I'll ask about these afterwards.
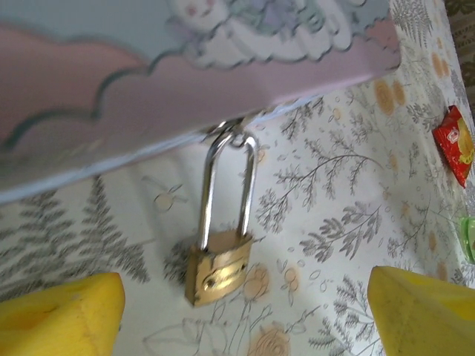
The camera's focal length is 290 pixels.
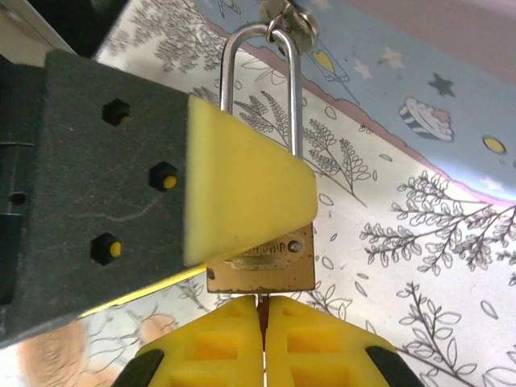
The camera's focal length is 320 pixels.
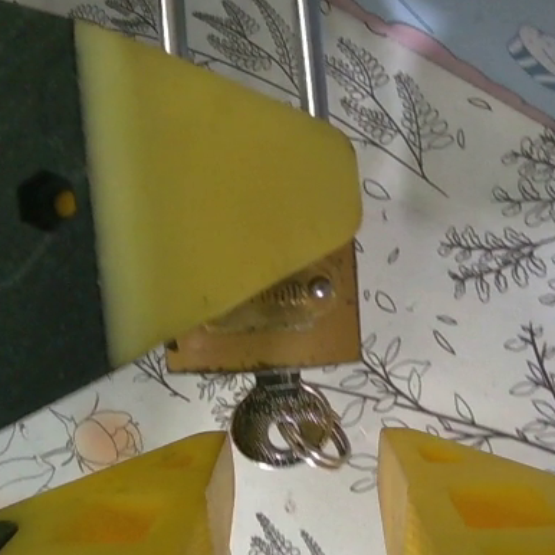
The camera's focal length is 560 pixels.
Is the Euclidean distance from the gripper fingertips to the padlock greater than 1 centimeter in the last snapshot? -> Yes.
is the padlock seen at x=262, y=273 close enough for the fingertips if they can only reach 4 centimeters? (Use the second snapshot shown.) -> Yes.
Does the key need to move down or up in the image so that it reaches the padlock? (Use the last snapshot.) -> up
